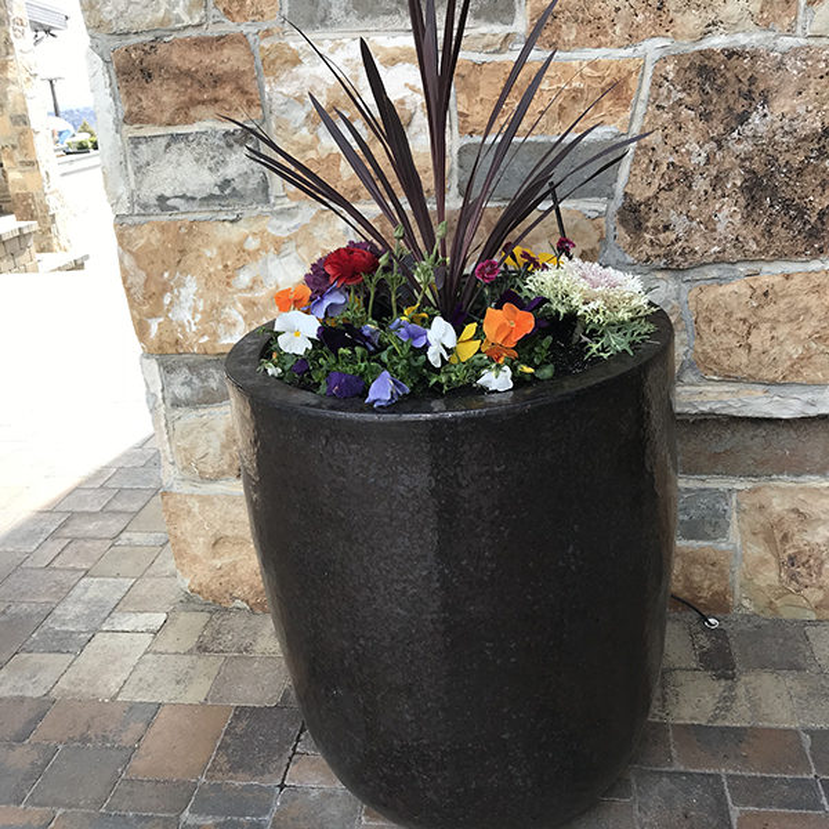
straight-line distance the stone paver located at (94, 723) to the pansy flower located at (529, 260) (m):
1.03
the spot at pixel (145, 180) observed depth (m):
2.24
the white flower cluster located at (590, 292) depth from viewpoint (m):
1.83
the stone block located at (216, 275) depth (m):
2.28
